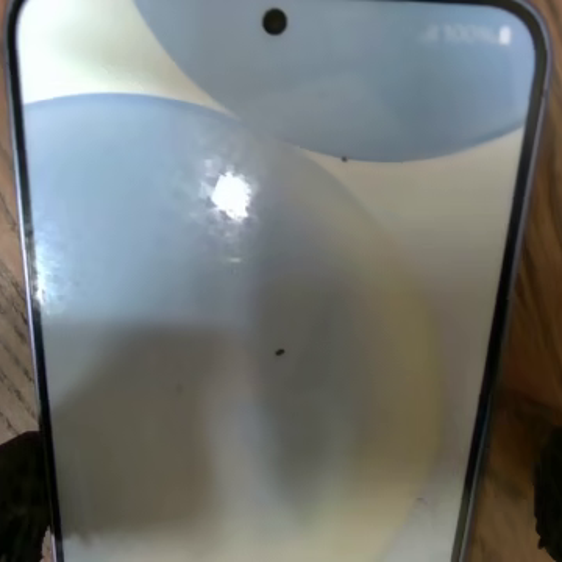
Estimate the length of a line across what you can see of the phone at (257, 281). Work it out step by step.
Physical span ~ 8.4 cm
Edges: (28, 281), (512, 281)
Span in pixels = 512 - 28 = 484 px
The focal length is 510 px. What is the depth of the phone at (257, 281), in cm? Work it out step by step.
Distance from the camera = focal length * physical span / span in pixels = 510 * 8.4 / 484 = 8.9 cm
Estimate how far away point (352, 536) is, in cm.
10.1
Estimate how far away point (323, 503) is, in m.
0.10
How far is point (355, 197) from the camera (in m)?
0.08
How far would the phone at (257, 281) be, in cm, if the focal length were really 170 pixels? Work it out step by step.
Distance from the camera = focal length * physical span / span in pixels = 170 * 8.4 / 484 = 3.0 cm
